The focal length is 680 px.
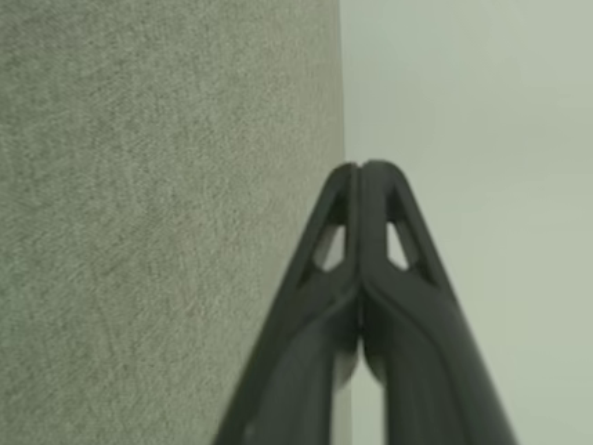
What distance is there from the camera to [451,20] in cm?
49.8

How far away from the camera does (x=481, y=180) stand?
0.539 m

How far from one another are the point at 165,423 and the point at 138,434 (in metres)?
0.017

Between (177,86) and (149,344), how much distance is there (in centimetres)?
7.4

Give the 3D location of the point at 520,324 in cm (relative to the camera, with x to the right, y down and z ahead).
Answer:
(19.5, 9.0, 58.3)

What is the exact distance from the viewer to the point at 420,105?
1.739 feet

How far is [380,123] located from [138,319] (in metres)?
0.385

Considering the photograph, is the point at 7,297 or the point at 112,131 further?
the point at 112,131

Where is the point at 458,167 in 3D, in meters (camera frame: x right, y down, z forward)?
(0.132, -0.044, 0.541)

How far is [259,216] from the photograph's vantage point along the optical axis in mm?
270

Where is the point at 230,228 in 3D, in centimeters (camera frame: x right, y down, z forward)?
(-2.4, 0.2, 24.2)

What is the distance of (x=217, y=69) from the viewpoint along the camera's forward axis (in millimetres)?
213

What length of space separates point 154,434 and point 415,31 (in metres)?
0.389

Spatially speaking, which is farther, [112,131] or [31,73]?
[112,131]

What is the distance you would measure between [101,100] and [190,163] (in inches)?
1.92

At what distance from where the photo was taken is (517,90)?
19.81 inches

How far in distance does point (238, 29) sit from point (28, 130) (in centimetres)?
10.3

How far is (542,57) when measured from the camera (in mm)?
488

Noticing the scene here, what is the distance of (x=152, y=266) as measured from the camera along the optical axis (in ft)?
0.631

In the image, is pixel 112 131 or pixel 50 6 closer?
pixel 50 6

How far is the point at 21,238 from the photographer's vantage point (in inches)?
5.65
